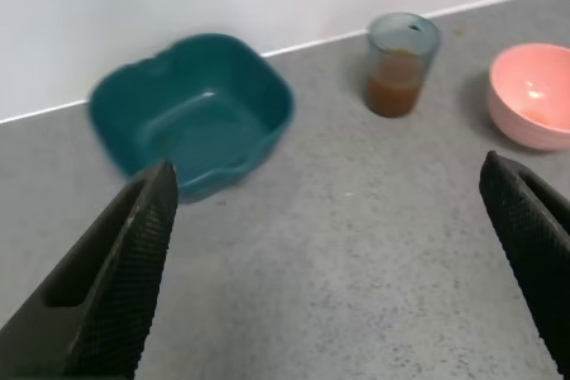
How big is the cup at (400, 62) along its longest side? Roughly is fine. 12 centimeters
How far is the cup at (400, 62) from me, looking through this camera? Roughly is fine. 46 centimeters
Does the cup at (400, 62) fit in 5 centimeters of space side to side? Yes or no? no
